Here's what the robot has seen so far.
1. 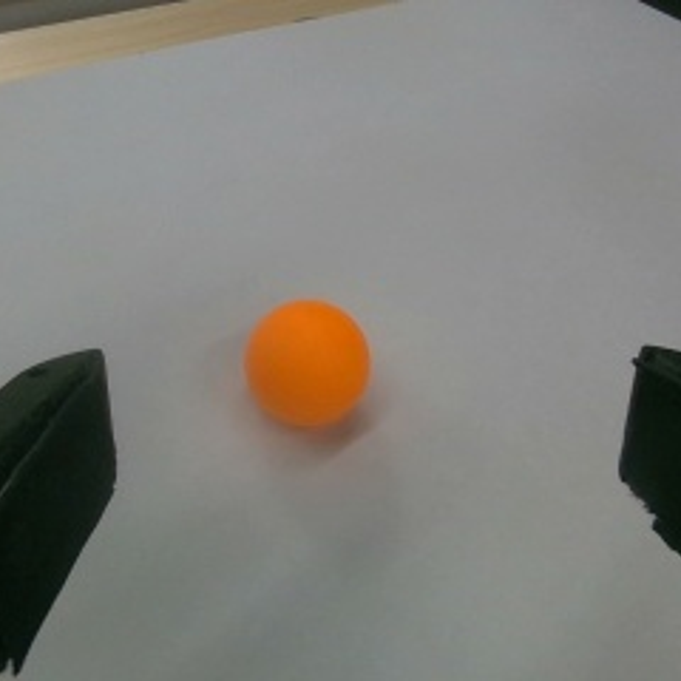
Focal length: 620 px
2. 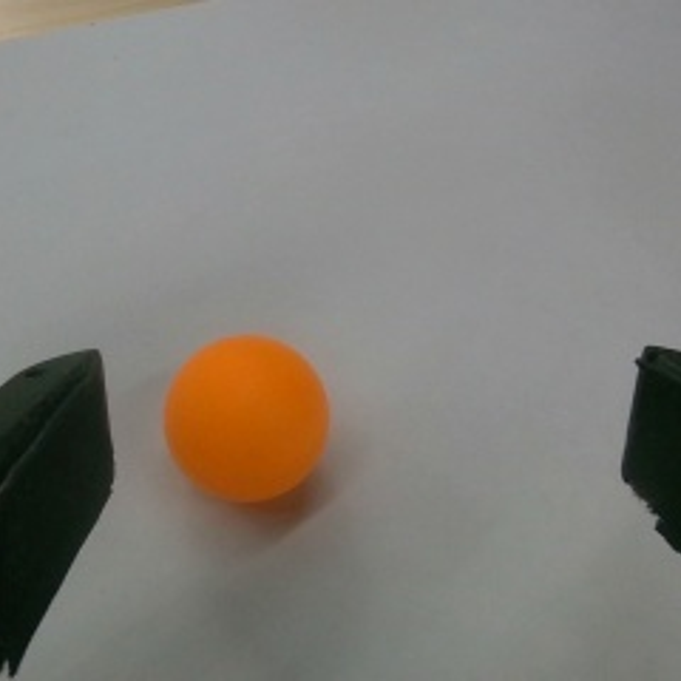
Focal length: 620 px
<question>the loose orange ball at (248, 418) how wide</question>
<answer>I'd say 3.8 centimeters.</answer>
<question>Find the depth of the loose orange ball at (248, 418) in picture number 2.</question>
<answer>Looks like 13.6 centimeters.</answer>
